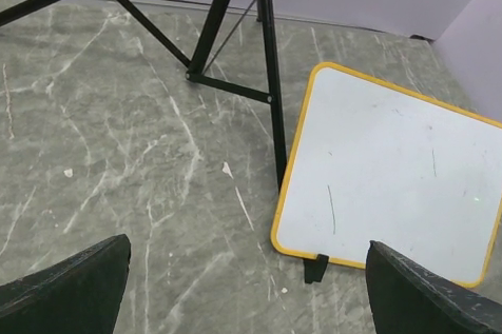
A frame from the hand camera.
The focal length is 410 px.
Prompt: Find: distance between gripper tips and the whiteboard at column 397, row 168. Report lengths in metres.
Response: 0.37 m

